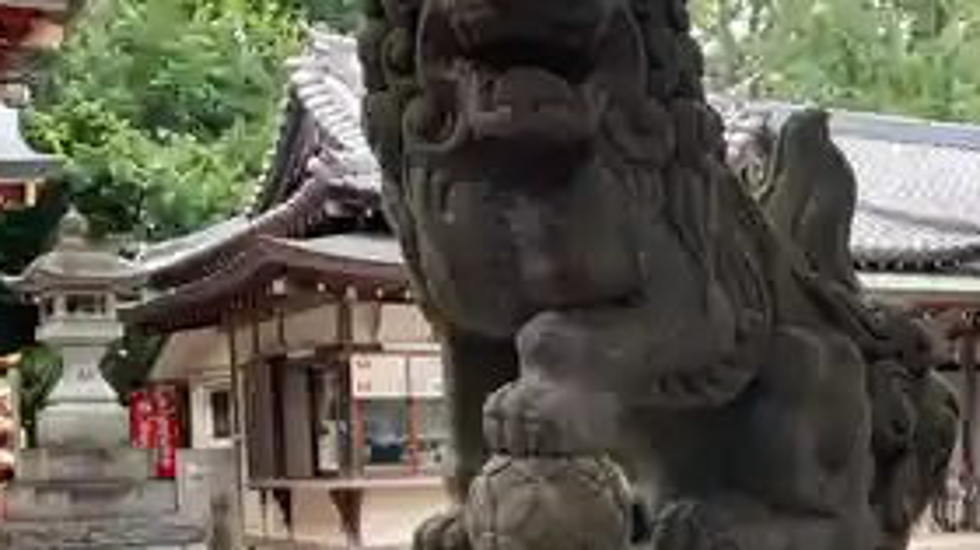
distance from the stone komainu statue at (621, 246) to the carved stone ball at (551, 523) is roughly 1.2 feet
